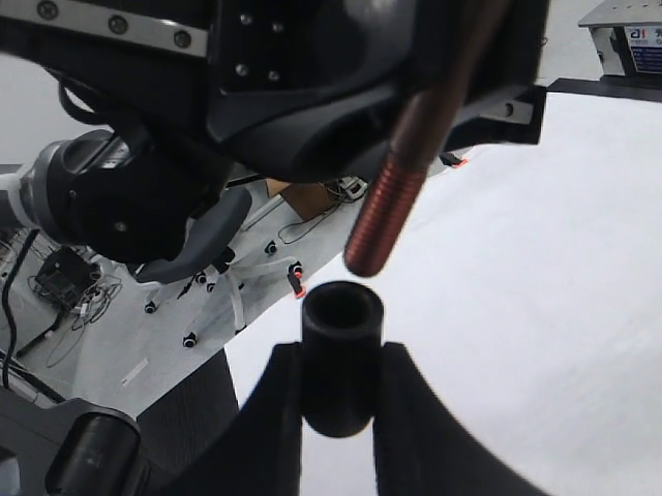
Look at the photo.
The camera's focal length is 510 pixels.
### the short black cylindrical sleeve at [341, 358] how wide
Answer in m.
0.016

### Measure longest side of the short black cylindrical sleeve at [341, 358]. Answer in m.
0.033

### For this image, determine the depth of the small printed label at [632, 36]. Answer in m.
0.679

